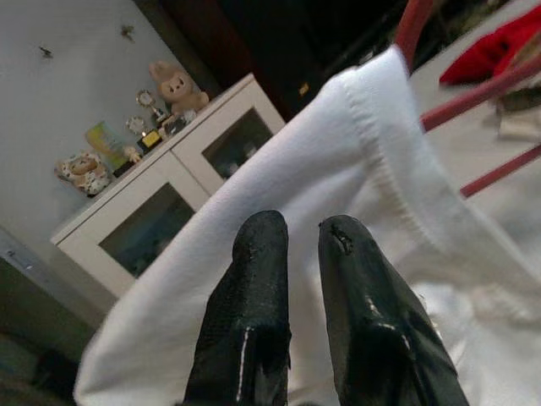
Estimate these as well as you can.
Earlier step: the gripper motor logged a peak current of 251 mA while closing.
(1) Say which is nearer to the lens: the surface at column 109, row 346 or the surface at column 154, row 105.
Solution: the surface at column 109, row 346
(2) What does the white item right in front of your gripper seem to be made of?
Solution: Fabric
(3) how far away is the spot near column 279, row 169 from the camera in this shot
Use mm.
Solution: 103 millimeters
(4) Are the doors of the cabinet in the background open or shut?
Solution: They look shut
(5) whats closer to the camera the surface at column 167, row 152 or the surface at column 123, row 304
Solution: the surface at column 123, row 304
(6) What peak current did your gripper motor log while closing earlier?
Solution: The gripper motor logged a peak current of 251 mA.
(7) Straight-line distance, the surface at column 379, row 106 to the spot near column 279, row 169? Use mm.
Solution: 35 millimeters
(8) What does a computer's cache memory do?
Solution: It keeps frequently used data close at hand so the processor can reach it faster.
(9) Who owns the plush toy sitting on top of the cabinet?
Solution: Can't tell from the photo
